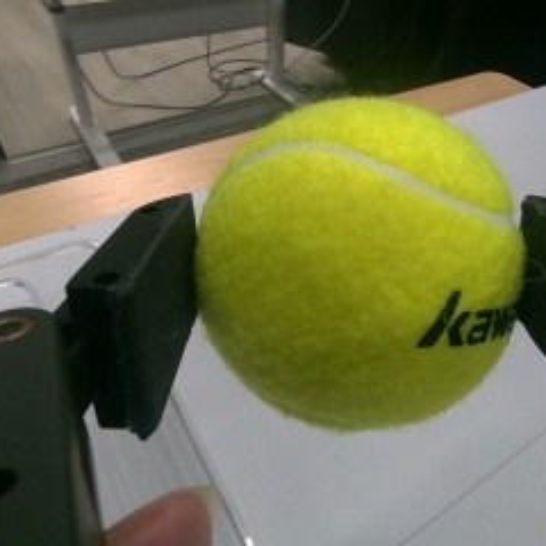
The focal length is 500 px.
[request] Before I do anything, I need to know how wide the tennis ball is.
[reply] Maybe 0.054 m.
[request] I want to know how far the tennis ball is from the camera.
[reply] It's about 0.066 m away.
